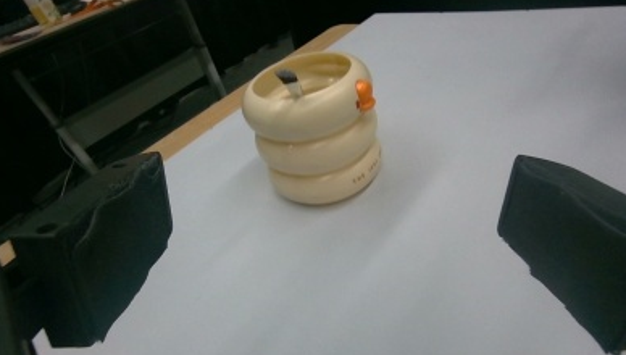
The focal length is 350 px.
Tell me if pixel x=26, y=157 is nearer to the camera than 7 feet. (Y/N)
Answer: Y
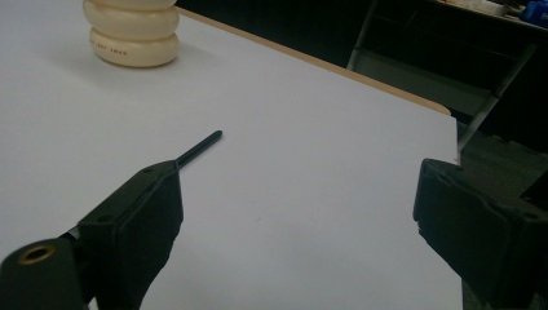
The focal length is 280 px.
Tell me if pixel x=23, y=151 is nearer to the camera than 0.31 feet. (Y/N)
Answer: N
